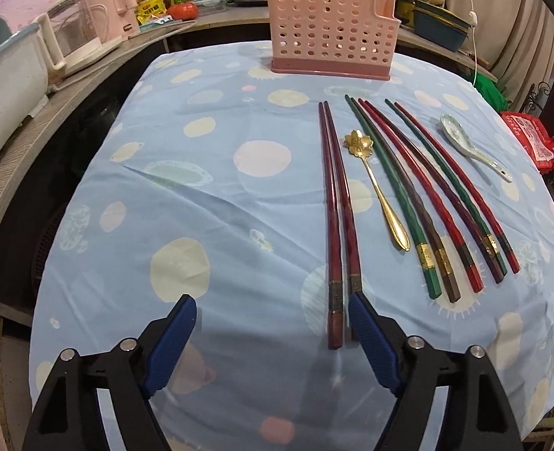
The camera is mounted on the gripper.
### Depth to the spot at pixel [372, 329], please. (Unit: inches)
I'd say 3.3 in.

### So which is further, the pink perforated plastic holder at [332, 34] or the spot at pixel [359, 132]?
The pink perforated plastic holder at [332, 34] lies farther out.

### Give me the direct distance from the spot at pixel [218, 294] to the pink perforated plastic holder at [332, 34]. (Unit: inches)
About 13.0 in, straight-line.

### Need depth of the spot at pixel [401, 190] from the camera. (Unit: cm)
17.1 cm from the camera.

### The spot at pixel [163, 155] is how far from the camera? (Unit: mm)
Its depth is about 205 mm.

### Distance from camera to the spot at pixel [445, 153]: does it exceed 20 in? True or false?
false

